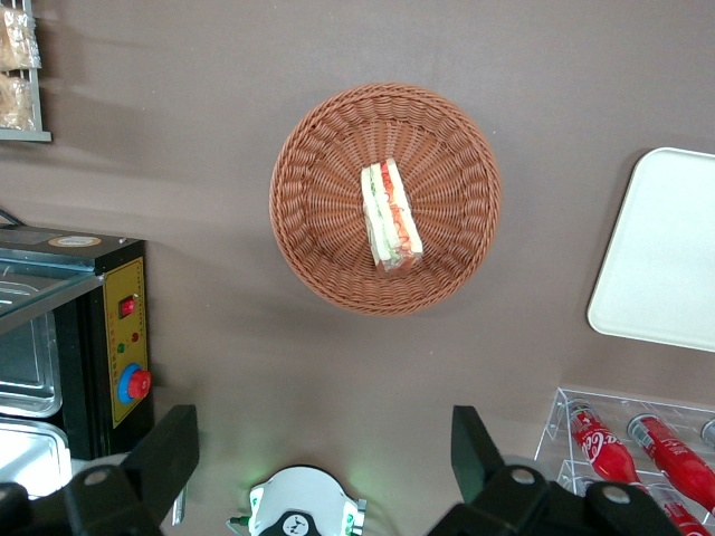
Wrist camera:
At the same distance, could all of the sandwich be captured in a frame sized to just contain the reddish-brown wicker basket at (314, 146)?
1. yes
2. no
1
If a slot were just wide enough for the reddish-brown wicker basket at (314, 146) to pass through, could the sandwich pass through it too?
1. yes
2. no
1
